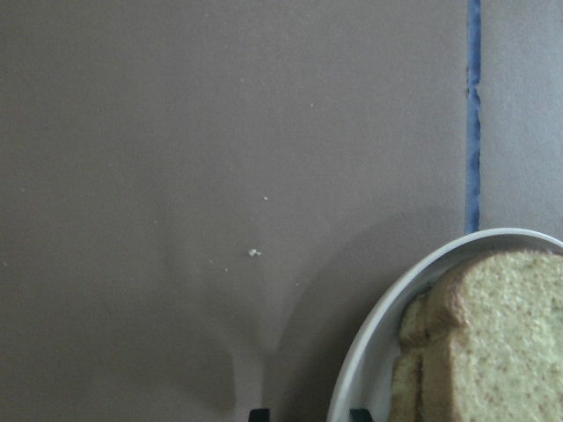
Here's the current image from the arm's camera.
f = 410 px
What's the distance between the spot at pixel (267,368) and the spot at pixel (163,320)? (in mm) Just about 50 mm.
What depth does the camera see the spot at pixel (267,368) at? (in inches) The depth is 6.9 in.
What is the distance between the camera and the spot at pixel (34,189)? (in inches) The depth is 5.8 in.
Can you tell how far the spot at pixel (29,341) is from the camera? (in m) Around 0.144 m.
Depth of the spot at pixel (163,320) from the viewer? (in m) Its depth is about 0.161 m.
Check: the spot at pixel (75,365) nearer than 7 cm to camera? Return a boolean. False
